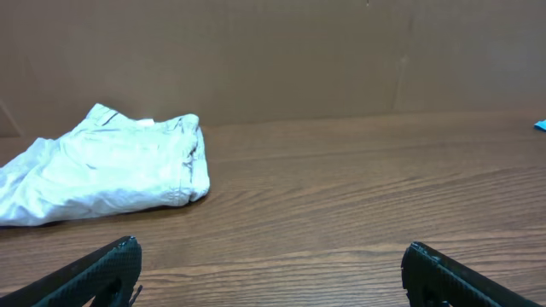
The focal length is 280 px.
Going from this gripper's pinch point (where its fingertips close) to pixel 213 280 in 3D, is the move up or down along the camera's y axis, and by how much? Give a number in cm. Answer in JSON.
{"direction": "down", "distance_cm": 9.2}

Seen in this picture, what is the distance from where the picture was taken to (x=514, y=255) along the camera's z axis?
0.973 ft

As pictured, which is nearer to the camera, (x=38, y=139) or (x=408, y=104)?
(x=38, y=139)

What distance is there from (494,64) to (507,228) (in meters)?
0.468

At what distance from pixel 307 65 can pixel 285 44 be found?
63 mm

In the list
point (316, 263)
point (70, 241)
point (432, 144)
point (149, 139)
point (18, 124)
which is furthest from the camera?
point (18, 124)

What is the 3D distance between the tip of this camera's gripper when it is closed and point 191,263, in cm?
23.2

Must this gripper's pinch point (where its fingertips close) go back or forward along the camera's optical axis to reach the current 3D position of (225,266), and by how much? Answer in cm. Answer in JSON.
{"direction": "forward", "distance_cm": 19.6}

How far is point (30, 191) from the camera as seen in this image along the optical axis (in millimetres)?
341

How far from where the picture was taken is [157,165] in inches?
14.82

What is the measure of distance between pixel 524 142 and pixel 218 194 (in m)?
0.577

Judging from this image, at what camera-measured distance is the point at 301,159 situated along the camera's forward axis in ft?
1.578

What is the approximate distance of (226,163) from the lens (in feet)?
1.553

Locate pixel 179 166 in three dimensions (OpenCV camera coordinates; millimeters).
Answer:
(-124, 16, 365)

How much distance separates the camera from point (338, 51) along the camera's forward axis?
1.845 feet

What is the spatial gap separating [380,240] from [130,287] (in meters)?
0.291

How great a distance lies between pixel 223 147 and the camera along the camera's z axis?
523mm

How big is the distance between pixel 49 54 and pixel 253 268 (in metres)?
0.537

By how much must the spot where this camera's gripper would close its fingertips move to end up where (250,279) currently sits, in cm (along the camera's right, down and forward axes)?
(-2.3, 9.2, 18.2)

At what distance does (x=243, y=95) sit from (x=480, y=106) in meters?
0.581

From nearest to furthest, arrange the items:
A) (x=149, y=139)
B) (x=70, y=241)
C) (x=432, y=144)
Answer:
(x=70, y=241), (x=149, y=139), (x=432, y=144)

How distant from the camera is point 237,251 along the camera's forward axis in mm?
309

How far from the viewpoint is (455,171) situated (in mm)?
440

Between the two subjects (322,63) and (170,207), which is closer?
(170,207)

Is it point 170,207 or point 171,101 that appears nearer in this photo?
point 170,207

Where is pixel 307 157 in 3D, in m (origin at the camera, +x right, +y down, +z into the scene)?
(0.059, 0.005, 0.487)

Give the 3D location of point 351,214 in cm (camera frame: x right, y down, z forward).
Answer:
(10.1, 7.7, 35.8)
